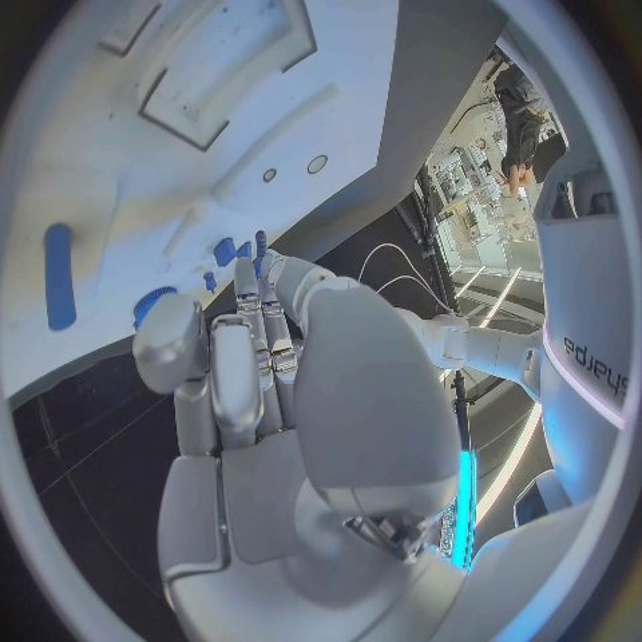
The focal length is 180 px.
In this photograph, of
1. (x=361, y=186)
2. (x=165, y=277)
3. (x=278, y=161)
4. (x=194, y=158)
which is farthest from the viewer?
(x=361, y=186)

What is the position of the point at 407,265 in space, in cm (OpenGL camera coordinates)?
(36.3, 17.3, -64.1)

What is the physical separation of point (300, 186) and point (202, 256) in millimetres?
122

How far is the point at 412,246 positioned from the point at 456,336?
0.379 metres

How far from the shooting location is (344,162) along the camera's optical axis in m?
0.171

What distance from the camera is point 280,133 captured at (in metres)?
0.096

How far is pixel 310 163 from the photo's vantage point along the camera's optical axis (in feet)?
0.473

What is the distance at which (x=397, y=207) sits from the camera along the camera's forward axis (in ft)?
2.025

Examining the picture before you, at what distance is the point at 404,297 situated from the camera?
2.128 ft

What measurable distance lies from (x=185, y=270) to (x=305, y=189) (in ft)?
0.511

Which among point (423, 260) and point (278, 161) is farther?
point (423, 260)

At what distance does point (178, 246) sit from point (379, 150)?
0.795 feet

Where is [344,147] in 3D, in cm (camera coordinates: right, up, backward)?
(3.0, 13.8, -14.7)

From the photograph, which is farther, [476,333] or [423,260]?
[423,260]

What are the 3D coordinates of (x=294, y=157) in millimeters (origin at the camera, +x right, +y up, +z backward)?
(-16, 108, -125)

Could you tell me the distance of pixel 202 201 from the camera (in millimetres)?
110

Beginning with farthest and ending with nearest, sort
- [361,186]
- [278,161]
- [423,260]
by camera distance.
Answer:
1. [423,260]
2. [361,186]
3. [278,161]

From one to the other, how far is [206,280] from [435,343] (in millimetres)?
458

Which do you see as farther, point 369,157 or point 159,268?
point 369,157

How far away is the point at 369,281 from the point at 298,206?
50.3 cm

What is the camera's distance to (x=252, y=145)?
0.094 meters

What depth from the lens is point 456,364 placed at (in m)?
0.363

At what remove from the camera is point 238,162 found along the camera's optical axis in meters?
0.101
